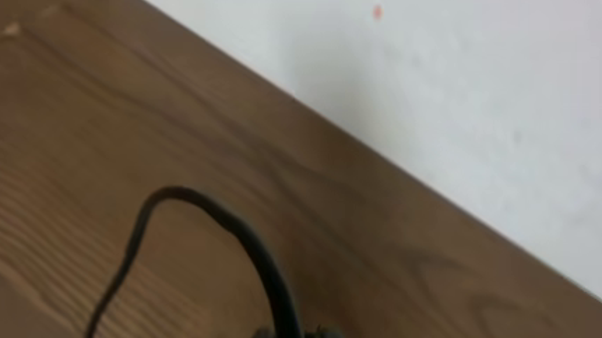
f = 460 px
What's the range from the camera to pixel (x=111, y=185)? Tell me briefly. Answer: 18.2 in or so.
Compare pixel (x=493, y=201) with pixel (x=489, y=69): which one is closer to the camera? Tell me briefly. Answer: It looks like pixel (x=489, y=69) is nearer.
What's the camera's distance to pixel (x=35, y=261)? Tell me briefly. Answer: The depth is 16.0 in.
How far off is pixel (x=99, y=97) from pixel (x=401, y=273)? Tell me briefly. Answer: About 15.2 in.
